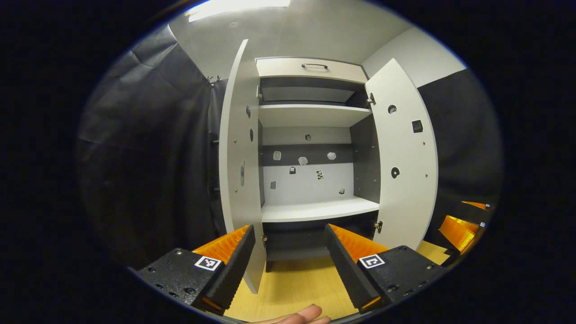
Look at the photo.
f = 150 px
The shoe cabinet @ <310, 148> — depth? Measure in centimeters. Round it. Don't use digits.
Seventy-seven centimetres.
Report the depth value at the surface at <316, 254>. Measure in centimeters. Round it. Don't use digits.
Forty-eight centimetres.
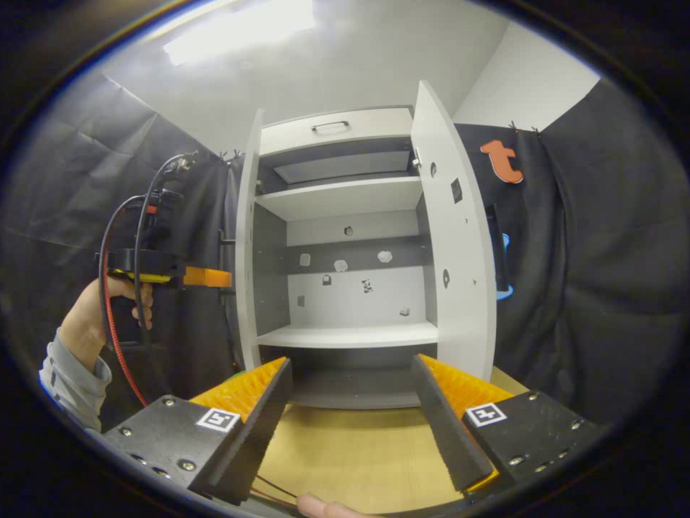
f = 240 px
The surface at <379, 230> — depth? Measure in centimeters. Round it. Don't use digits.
Eighty-four centimetres.
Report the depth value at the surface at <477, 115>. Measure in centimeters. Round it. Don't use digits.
One hundred forty-nine centimetres.
